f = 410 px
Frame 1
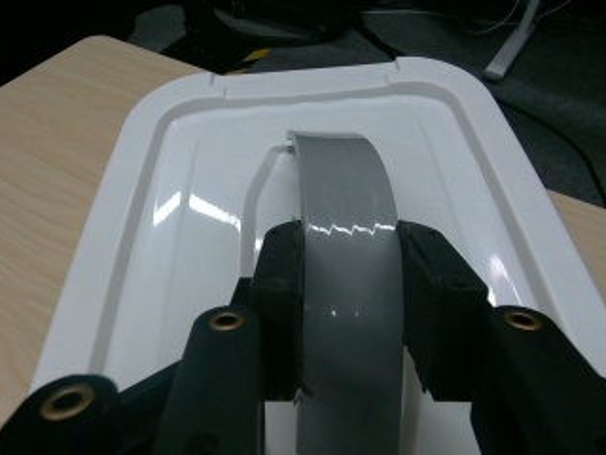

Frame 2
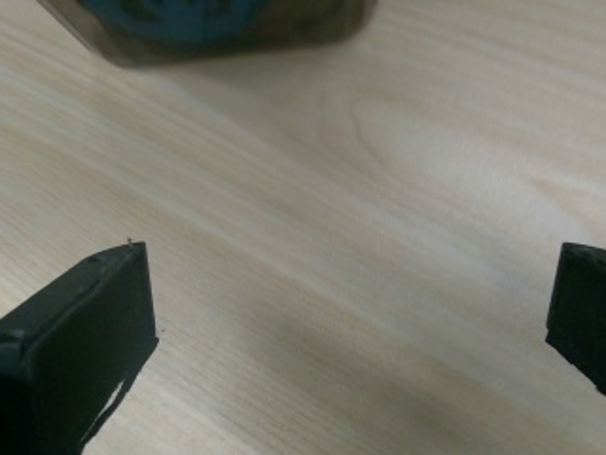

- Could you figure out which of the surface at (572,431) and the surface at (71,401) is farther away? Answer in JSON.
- {"estimate": "surface at (572,431)"}
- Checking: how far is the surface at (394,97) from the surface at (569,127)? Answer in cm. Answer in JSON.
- {"estimate_cm": 6.4}
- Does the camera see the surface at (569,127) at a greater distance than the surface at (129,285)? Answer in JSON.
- {"estimate": true}
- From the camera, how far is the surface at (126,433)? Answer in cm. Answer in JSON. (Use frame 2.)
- {"estimate_cm": 13.0}
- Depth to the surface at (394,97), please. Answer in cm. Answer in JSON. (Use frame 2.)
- {"estimate_cm": 15.7}
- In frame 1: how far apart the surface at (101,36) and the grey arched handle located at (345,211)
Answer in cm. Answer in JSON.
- {"estimate_cm": 56.9}
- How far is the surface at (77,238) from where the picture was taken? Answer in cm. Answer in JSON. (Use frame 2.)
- {"estimate_cm": 15.4}
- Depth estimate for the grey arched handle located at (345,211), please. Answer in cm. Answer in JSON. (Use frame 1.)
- {"estimate_cm": 11.2}
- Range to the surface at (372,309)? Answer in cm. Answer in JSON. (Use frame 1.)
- {"estimate_cm": 9.4}
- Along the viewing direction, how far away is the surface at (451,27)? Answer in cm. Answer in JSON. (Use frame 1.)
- {"estimate_cm": 175.2}
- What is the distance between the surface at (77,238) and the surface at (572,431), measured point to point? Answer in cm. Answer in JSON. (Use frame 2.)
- {"estimate_cm": 17.6}
